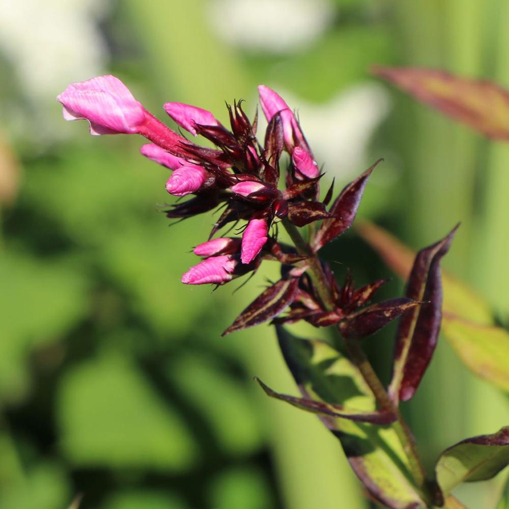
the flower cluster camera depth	239 mm.
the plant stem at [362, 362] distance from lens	249 mm.
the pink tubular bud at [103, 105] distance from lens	242 mm.
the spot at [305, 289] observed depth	256 mm.
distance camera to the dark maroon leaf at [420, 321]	269 mm.
